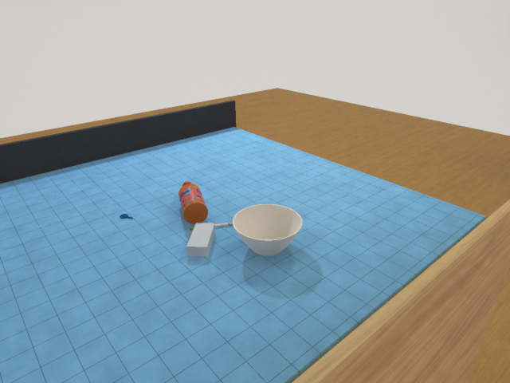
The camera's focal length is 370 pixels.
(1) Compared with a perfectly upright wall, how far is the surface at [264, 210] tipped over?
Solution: ~24 deg.
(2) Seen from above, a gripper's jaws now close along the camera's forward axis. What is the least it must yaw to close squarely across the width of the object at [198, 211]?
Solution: ~73 deg.
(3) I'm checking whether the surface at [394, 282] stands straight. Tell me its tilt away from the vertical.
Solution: ~90 deg.
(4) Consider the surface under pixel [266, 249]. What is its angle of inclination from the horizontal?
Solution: ~58 deg.
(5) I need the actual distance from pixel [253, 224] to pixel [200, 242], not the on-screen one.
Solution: ~14.3 centimetres.
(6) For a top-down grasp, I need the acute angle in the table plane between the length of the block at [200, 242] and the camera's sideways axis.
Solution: ~86 deg.
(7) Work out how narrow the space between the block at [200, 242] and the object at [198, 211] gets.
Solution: ~3.6 centimetres.
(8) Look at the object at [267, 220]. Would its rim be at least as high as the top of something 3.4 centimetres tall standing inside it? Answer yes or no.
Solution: Yes.
